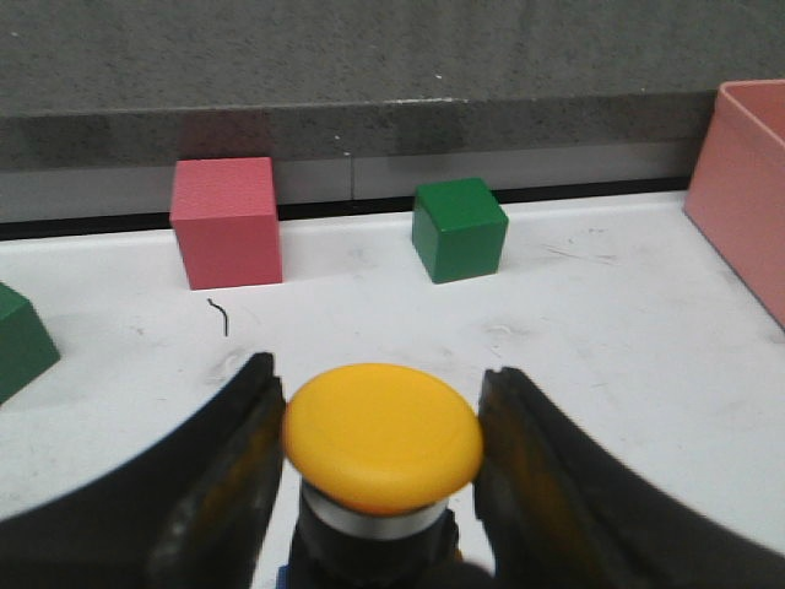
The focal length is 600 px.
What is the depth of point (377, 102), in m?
0.396
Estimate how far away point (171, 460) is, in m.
0.079
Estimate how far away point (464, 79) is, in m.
0.424
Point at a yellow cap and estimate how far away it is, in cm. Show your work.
Location: (380, 436)
Endpoints: (283, 439), (481, 439)
Apparent size = 481 - 283 = 198 px
True size ≈ 3.5 cm
Depth = focal length · true size / apparent size = 600 · 3.5 / 198 = 10.6 cm
